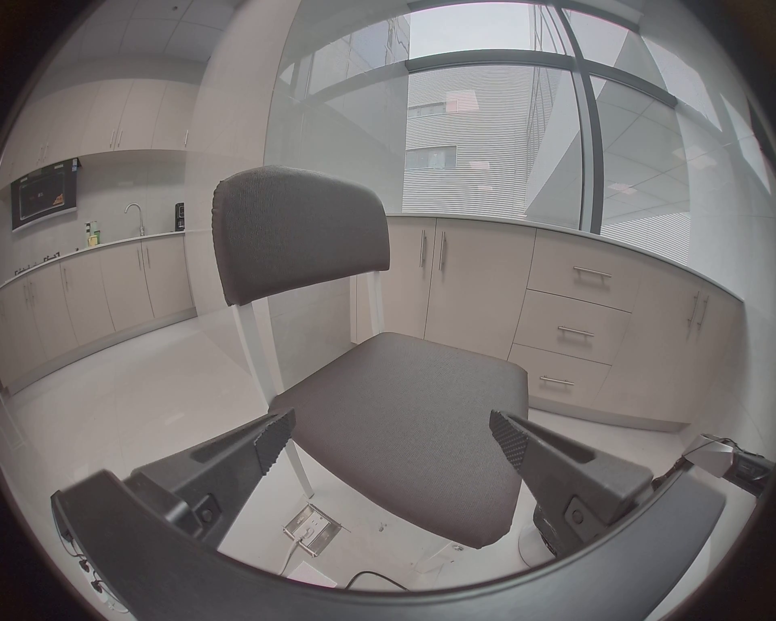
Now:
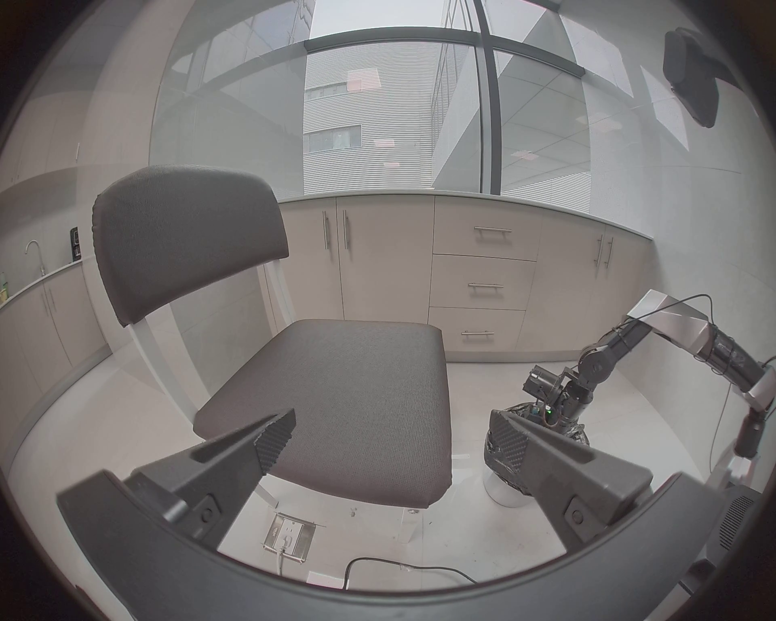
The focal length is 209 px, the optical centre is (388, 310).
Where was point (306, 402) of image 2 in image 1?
[387, 416]
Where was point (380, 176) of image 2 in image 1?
[478, 200]
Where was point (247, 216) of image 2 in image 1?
[358, 227]
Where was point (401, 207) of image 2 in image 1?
[501, 236]
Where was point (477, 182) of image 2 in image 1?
[577, 217]
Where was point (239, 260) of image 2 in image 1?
[346, 267]
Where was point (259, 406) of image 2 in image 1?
[339, 408]
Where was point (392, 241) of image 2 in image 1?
[487, 269]
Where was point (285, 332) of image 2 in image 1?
[372, 341]
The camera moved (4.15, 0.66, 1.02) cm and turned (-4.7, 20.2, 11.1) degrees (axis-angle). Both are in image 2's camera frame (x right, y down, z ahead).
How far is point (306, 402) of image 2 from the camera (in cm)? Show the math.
In image 1: (387, 416)
Lens distortion: too large to triangulate
Estimated depth ≈ 26.6 cm
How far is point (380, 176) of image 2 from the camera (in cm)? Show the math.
In image 1: (478, 200)
Lens distortion: too large to triangulate
Estimated depth ≈ 116.6 cm
